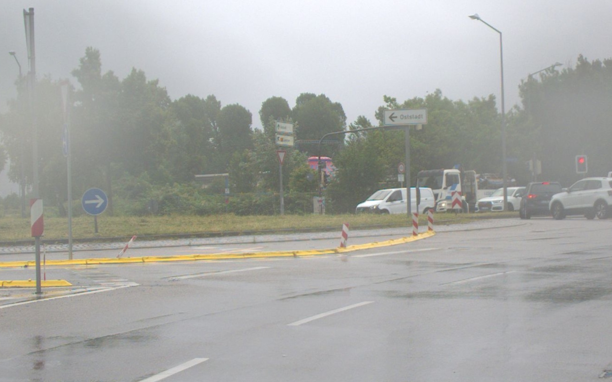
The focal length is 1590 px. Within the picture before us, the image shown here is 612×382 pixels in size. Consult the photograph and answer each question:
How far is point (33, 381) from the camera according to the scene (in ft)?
68.3

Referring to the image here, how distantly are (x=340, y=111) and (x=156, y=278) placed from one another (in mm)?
23010

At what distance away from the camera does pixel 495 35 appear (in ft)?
149

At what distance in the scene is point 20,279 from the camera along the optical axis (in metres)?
21.9

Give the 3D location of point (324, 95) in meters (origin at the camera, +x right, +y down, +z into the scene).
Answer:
(0.53, -2.76, 46.03)

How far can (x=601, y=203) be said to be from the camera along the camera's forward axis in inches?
2338

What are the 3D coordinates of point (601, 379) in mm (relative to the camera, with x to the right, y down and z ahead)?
(2290, 1450, 12306)

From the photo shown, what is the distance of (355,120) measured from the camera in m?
45.7

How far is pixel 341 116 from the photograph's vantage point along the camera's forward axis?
4571cm

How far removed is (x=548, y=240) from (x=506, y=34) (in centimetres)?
1299

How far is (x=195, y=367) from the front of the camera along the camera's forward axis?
12839mm

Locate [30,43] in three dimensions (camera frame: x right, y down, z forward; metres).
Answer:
(-3.59, -1.90, 20.79)

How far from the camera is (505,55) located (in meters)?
45.2

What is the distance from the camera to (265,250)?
31227 mm
